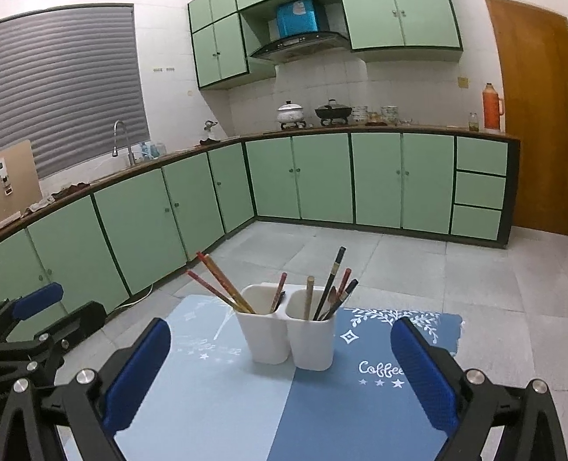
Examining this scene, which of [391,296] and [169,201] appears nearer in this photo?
[391,296]

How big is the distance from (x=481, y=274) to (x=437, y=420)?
1.653 m

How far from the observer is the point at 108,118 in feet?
5.384

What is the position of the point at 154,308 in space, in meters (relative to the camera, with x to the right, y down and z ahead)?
(-0.778, 0.461, 1.435)

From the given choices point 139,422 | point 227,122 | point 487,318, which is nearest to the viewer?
point 139,422

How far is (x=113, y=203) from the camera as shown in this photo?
4.320 feet

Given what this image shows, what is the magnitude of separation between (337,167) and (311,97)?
2.862 feet

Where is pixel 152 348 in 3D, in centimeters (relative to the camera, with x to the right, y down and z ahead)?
(-5.4, 4.7, 9.3)

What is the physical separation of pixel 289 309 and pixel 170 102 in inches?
94.80

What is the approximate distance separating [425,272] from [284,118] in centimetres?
162.9

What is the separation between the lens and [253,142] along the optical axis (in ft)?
7.171

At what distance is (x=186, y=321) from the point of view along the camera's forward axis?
54.3 centimetres

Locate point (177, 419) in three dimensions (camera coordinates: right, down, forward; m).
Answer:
(-0.167, 0.292, 0.319)

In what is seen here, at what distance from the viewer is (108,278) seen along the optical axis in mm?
1320

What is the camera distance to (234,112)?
277.5 centimetres

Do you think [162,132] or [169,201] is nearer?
[169,201]

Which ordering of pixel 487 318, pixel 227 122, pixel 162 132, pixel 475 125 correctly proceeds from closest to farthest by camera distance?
pixel 487 318 < pixel 475 125 < pixel 162 132 < pixel 227 122

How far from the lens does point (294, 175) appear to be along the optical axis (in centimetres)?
212.5

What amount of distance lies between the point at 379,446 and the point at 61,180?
84.75 inches

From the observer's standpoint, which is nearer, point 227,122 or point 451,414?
point 451,414

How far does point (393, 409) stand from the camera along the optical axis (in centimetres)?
30.0

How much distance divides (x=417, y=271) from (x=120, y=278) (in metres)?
1.776

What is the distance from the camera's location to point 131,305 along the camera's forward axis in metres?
1.474
